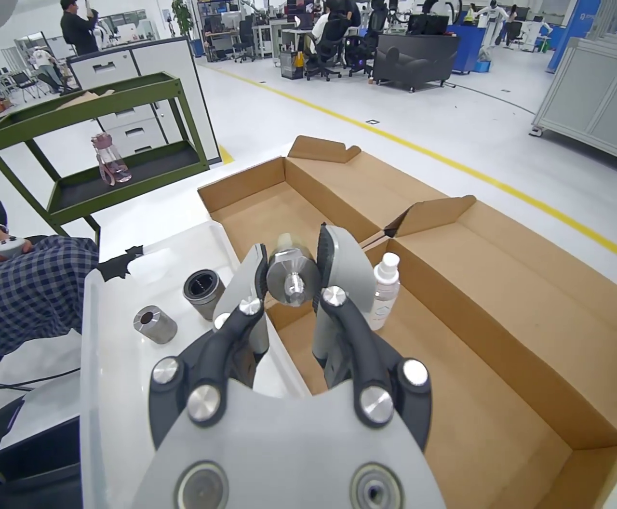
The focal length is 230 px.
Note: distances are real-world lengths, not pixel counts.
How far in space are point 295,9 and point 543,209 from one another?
4164 mm

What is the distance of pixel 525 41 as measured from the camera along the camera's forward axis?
4103 mm

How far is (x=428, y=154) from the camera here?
6.122ft

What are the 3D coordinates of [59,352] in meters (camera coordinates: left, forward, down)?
(0.991, 0.878, 0.447)

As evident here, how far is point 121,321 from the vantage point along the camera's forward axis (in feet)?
1.19

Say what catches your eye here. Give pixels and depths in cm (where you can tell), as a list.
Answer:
- green shelf cart (152, 166): 109.2 cm
- white spray bottle (383, 293): 24.7 cm
- dark ring-shaped bearing (202, 291)
- small metal fitting (289, 281)
- plain metal cylinder (154, 324): 30.3 cm
- clear plastic bin (93, 347)

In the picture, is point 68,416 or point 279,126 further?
point 279,126

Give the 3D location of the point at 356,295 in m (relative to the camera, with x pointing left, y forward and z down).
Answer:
(-0.024, 0.101, 0.023)

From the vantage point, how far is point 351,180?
1.678 feet

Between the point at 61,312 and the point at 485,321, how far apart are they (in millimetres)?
786

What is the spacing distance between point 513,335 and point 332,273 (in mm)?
266

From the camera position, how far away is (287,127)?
2.40m

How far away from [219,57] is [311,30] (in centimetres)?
279.6

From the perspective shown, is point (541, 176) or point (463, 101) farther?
point (463, 101)

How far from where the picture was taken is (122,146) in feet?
5.47

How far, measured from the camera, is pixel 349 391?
6.1 centimetres

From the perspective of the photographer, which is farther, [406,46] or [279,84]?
[279,84]

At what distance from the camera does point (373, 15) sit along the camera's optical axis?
10.328 feet
